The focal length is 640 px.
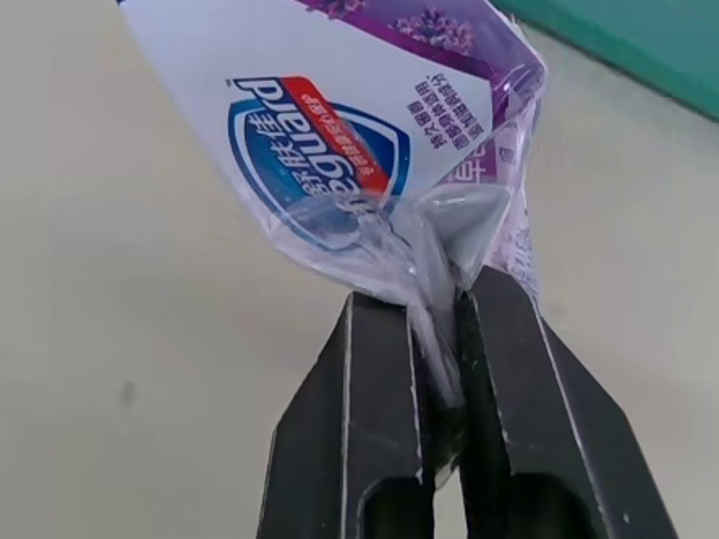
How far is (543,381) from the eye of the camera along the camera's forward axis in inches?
2.59

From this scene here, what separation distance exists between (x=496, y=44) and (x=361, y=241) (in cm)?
5.2

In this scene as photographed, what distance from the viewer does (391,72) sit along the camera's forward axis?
0.112 m

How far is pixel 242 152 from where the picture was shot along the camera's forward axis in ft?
0.341

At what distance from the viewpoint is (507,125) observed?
0.349 feet

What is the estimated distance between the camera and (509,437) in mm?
61

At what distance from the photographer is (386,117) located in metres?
0.107

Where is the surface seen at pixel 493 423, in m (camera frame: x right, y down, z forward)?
(0.013, 0.015, 0.063)

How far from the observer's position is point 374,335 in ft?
0.237

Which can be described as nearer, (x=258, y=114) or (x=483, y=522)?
(x=483, y=522)

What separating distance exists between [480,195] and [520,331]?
30mm

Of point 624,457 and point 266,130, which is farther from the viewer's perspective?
point 266,130

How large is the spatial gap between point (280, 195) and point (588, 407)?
0.183 ft

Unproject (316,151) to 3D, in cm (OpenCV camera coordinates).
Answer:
(-0.7, -2.0, 10.4)

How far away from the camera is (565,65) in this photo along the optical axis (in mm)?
233

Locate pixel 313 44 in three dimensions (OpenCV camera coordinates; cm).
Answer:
(-0.8, -4.1, 11.5)

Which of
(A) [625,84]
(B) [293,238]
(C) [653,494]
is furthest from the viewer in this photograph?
(A) [625,84]

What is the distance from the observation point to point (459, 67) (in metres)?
0.113

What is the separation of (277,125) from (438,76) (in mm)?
30

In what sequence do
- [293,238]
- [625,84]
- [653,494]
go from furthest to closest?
[625,84], [293,238], [653,494]

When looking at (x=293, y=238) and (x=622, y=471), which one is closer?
(x=622, y=471)

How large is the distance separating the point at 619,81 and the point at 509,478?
8.42 inches
